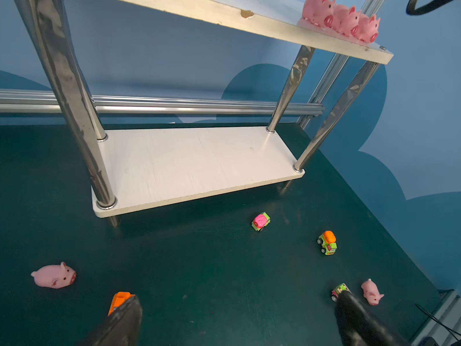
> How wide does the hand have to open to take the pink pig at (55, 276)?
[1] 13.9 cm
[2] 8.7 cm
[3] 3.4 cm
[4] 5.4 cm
[3]
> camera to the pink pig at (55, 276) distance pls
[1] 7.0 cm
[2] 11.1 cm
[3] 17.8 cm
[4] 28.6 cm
[4]
